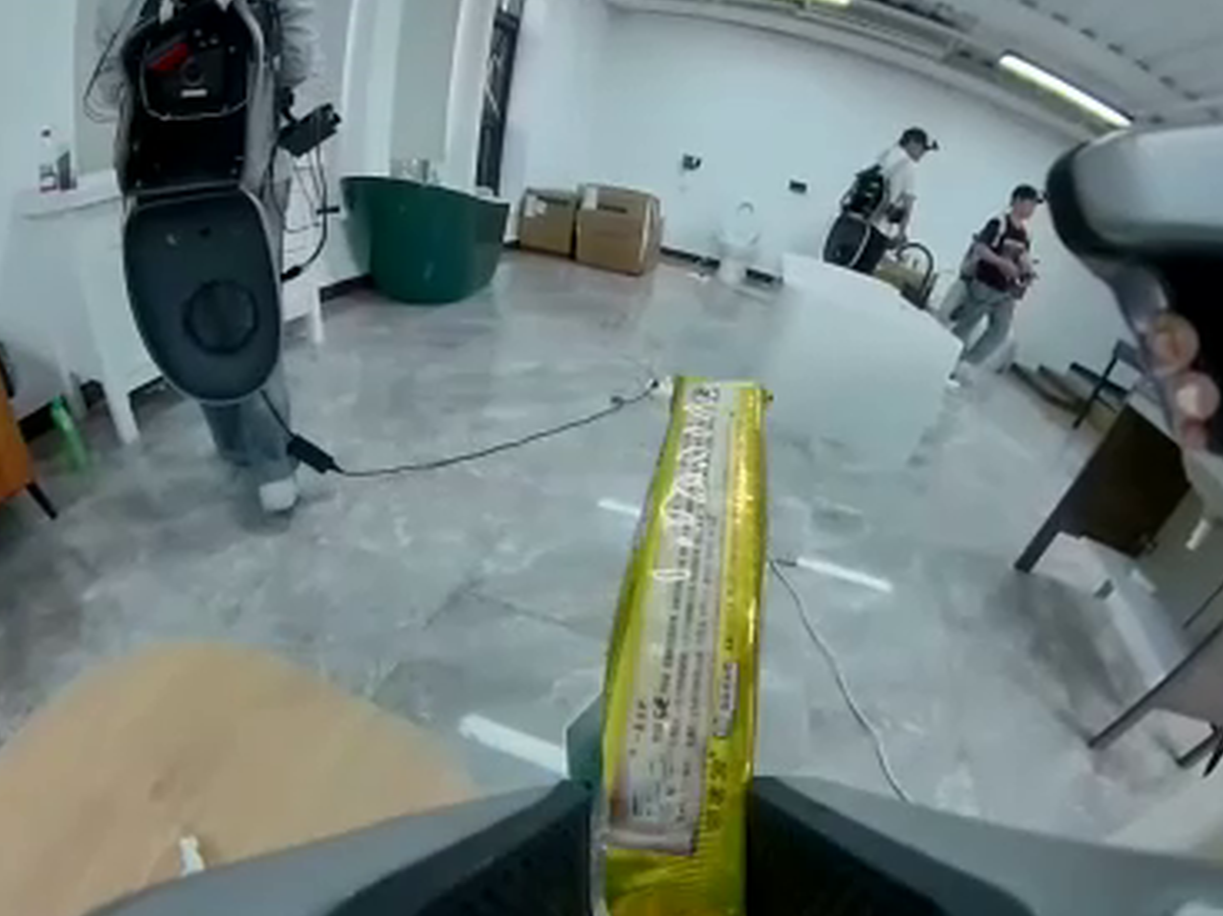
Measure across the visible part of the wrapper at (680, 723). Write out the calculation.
Physical size ≈ 3.5 cm
Edges: (603, 722), (756, 725)
Size in pixels = sqrt((756 - 603)^2 + (725 - 722)^2) = 153 px
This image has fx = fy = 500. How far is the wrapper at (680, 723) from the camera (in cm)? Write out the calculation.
Distance from the camera = focal length * physical size / size in pixels = 500 * 3.5 / 153 = 11.4 cm
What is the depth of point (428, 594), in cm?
103.8
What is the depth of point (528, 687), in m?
0.920
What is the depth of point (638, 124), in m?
4.342
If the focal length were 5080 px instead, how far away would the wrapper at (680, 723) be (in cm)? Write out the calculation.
Distance from the camera = focal length * physical size / size in pixels = 5080 * 3.5 / 153 = 116.2 cm
